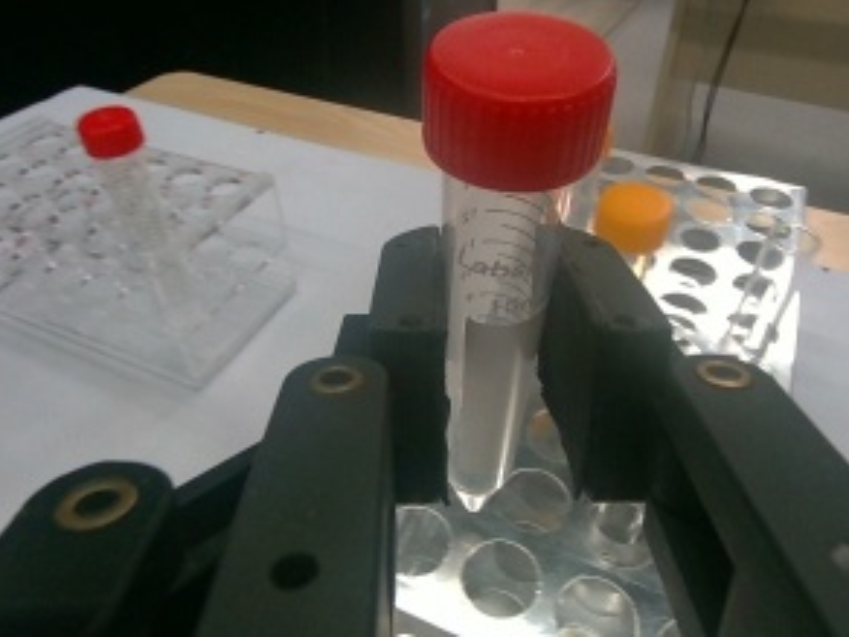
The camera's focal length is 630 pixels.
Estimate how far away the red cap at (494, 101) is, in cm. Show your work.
Actual size: about 1.9 cm
Edge pixels: (425, 101), (612, 101)
Size in the image = 612 - 425 = 187 px
Depth = focal length * actual size / size in the image = 630 * 1.9 / 187 = 6.4 cm
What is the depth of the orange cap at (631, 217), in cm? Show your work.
Actual size: about 1.9 cm
Edge pixels: (600, 207), (667, 229)
Size in the image = sqrt((667 - 600)^2 + (229 - 207)^2) = 71 px
Depth = focal length * actual size / size in the image = 630 * 1.9 / 71 = 16.9 cm
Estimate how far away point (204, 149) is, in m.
0.470
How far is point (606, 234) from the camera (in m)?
0.178
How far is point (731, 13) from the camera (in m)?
1.307
